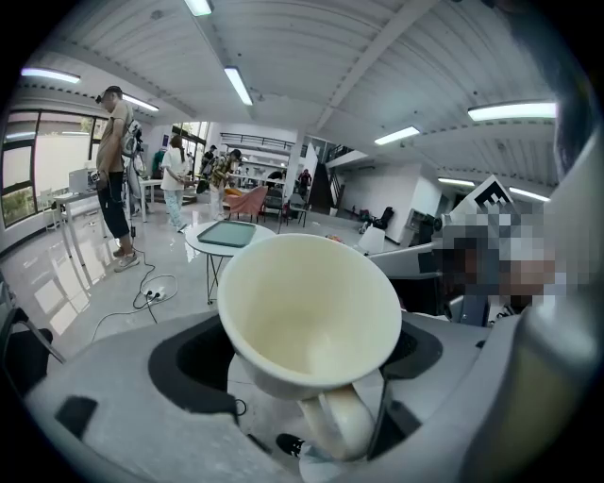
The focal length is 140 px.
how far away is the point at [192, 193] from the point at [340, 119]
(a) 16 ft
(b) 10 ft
(a)
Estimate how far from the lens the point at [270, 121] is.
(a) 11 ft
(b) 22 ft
(a)
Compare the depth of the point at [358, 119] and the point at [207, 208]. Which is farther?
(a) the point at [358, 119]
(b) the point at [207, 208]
(b)
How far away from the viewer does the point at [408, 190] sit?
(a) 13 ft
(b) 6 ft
(a)
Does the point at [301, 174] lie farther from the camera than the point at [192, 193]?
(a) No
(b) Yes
(b)
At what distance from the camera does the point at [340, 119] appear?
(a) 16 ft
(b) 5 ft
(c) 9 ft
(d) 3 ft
(c)
